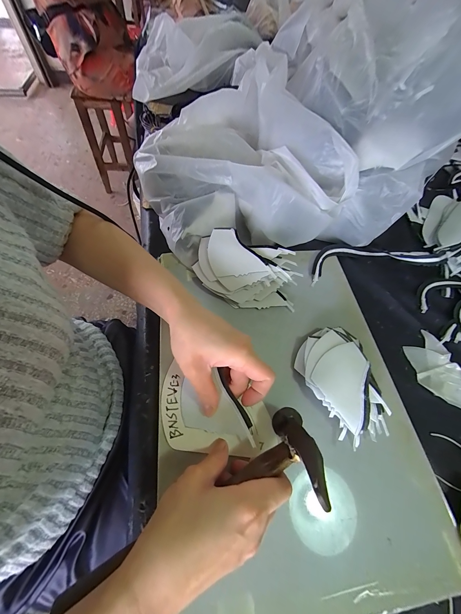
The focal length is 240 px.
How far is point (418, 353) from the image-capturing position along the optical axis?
13.65 inches

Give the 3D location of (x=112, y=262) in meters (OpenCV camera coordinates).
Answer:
(-0.138, -0.052, 0.278)

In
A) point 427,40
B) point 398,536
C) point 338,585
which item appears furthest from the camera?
point 427,40

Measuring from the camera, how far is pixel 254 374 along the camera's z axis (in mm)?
227

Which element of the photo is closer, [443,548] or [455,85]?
[443,548]

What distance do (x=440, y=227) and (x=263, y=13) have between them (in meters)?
1.08

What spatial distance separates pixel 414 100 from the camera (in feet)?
0.89

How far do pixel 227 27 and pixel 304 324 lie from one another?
0.84 meters

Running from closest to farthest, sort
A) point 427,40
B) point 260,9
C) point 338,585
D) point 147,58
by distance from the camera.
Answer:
point 338,585 → point 427,40 → point 147,58 → point 260,9

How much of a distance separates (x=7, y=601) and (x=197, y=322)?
352 millimetres

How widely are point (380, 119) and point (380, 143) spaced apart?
31mm

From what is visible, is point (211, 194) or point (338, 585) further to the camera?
point (211, 194)

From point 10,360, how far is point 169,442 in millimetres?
158

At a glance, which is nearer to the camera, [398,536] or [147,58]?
[398,536]

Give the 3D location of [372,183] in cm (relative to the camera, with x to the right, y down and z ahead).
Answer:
(20.9, -18.3, 34.9)

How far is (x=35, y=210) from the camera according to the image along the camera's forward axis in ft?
0.77

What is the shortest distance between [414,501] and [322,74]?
508 mm

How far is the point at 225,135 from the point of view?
36.5 cm

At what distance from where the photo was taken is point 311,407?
276 mm

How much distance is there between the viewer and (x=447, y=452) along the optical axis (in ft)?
0.94

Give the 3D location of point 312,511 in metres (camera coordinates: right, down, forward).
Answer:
(0.081, 0.201, 0.232)

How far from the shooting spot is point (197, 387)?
0.761 ft

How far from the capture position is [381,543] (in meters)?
0.23
